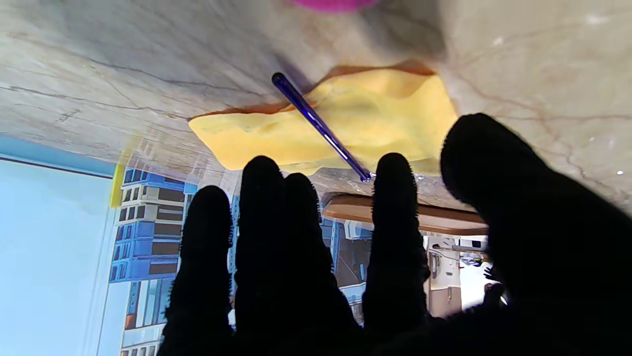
In the depth comparison of the spot at (358,259) and the rod seen at (321,125), the closer one is the rod seen at (321,125).
The direct distance between the cloth seen at (385,113) and the rod seen at (321,125) works out to 3.8 cm.
The segment joining the spot at (277,117) and the spot at (375,79) has a length of 6.4 cm.
From the viewpoint of this photo, the cloth seen at (385,113) is 13.9 cm away.
The distance from the spot at (360,85) to the spot at (358,259) is 96.1 cm.
Measured in 3D, the distance from the spot at (12,291) to the spot at (131,33) is 40.2 cm.
Of the spot at (375,79) and the spot at (12,291), the one with the larger depth is the spot at (12,291).
The spot at (360,85) appears at a camera distance of 11.9 cm.
